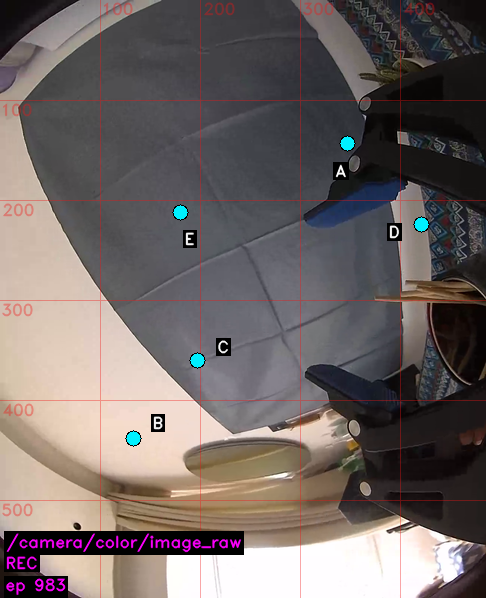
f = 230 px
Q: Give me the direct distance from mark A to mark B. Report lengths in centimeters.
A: 114.3 cm
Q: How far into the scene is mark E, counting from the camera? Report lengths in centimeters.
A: 35.2 cm
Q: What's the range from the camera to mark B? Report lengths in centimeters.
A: 73.6 cm
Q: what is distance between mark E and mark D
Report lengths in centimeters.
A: 49.1 cm
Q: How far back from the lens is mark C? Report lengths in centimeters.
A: 51.9 cm
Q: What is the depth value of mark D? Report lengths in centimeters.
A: 38.1 cm
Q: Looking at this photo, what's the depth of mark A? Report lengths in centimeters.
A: 30.4 cm
